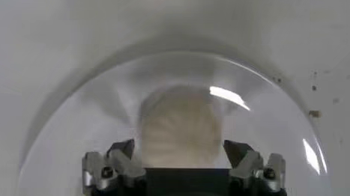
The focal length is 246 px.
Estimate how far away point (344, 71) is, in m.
0.28
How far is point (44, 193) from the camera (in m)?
0.22
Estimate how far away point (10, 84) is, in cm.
23.5
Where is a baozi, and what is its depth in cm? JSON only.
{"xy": [180, 128], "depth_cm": 24.6}
